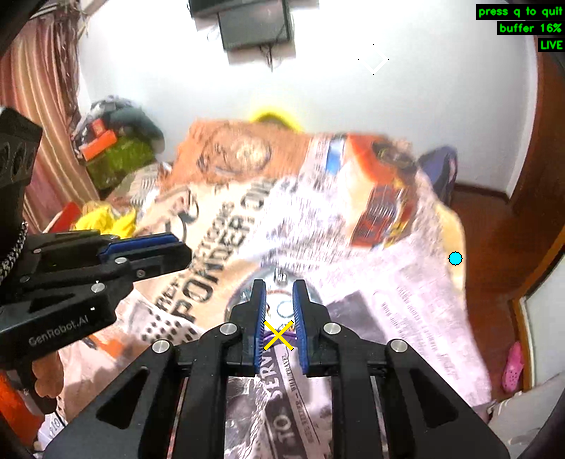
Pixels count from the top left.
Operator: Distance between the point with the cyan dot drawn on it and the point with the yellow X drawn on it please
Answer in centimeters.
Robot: I'd say 37.8 centimetres.
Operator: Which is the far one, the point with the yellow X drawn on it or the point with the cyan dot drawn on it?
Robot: The point with the cyan dot drawn on it is further.
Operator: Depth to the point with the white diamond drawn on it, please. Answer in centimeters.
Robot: Looks like 83.8 centimetres.
